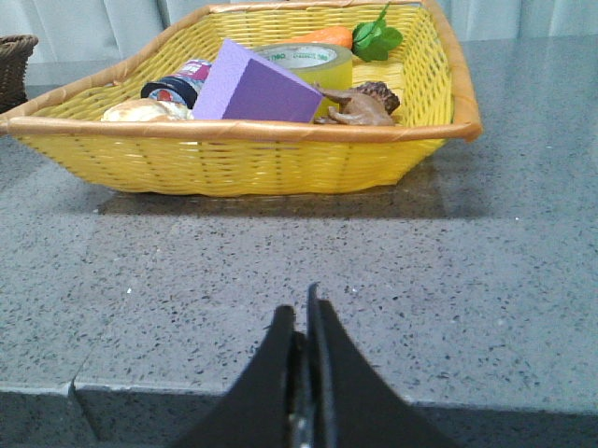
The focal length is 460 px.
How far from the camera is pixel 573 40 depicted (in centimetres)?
64.2

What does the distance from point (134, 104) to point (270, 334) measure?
0.264m

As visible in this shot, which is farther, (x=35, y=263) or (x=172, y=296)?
(x=35, y=263)

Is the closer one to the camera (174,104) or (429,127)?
(429,127)

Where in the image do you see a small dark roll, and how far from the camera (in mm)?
(177, 85), 392 mm

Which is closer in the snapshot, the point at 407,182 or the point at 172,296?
the point at 172,296

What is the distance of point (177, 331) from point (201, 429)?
152 mm

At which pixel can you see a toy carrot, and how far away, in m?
(350,37), 0.519 m

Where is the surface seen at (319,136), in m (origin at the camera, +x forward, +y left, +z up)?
(0.243, -0.012, 0.040)

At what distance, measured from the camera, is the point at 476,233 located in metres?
0.260

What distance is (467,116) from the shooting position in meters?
0.243

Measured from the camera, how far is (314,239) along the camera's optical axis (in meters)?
0.267

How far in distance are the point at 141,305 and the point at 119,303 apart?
0.012 m

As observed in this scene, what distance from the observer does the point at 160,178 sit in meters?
0.294

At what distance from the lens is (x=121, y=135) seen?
261 millimetres

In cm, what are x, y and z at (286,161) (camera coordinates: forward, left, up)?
(26.5, 0.6, 3.0)

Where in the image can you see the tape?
(309, 59)

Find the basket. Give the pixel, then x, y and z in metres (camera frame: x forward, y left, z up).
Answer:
[234, 164], at (0.274, 0.036, 0.029)

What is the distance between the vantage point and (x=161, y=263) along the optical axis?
0.844 ft

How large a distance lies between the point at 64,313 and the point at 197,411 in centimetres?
9.1

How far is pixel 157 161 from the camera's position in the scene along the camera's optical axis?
279 millimetres
